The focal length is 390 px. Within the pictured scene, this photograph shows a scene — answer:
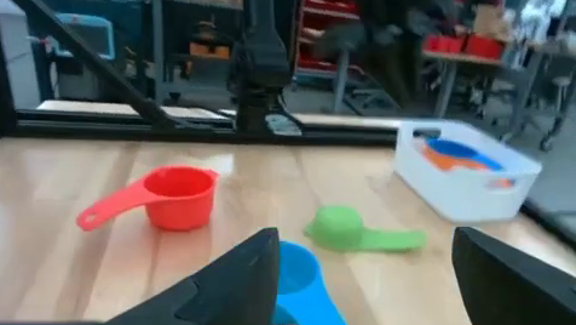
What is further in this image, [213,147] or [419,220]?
[213,147]

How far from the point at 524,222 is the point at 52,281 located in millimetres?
546

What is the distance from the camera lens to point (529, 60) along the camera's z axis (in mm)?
3236

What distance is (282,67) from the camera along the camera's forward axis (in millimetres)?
617

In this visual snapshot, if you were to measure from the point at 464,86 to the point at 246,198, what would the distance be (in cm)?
389.7

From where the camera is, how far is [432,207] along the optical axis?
1.701 ft

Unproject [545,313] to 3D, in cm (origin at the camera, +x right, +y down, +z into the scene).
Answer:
(4.4, 2.6, 6.3)

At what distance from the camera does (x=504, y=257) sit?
7.9 centimetres

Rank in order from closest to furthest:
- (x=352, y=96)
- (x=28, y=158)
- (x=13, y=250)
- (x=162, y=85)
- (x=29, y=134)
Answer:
(x=13, y=250)
(x=28, y=158)
(x=29, y=134)
(x=162, y=85)
(x=352, y=96)

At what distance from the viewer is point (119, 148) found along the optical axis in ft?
1.94

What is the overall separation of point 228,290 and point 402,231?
420 millimetres

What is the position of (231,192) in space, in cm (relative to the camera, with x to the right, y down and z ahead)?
(-7.0, 3.8, 50.6)

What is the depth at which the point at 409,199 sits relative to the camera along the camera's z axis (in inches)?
21.19

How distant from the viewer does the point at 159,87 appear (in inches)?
102.61

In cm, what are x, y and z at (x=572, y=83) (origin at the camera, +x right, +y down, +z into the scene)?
(263.4, -73.8, 339.0)

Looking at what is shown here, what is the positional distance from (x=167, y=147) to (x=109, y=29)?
2036 millimetres

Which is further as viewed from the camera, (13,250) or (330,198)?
(330,198)

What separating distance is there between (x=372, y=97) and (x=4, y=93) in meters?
3.69

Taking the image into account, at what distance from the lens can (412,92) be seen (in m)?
0.43

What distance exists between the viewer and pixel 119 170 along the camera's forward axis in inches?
20.77

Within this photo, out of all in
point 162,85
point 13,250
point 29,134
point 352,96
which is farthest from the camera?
point 352,96

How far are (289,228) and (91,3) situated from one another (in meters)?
2.35
